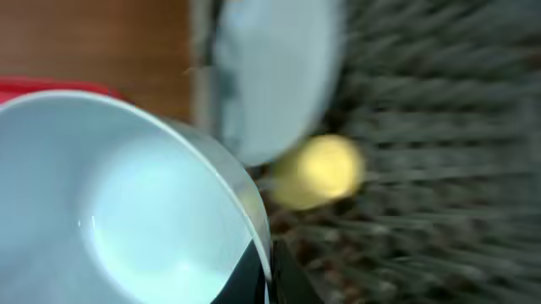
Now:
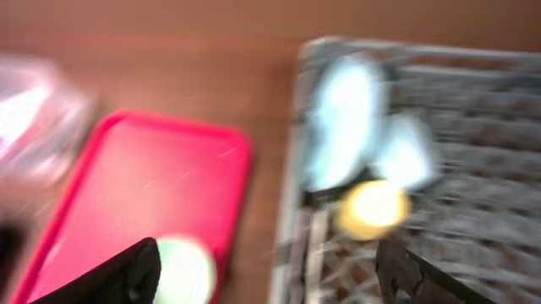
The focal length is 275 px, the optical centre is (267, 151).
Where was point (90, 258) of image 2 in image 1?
out of view
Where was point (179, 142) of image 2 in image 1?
hidden
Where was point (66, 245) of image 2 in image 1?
out of view
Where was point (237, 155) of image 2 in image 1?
hidden
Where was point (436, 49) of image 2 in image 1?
out of view
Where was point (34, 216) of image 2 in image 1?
out of view
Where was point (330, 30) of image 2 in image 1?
out of view
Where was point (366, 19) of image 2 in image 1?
out of view
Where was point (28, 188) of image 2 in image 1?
out of view
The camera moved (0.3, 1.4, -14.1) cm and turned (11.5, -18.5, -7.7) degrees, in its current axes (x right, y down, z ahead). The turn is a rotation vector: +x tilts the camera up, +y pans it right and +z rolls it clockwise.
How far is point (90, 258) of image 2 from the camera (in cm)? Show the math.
In image 1: out of view, so can't triangulate
Estimated depth ~ 43.7 cm
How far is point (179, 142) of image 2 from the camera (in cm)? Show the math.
In image 1: hidden, so can't triangulate
Estimated depth ~ 50.4 cm
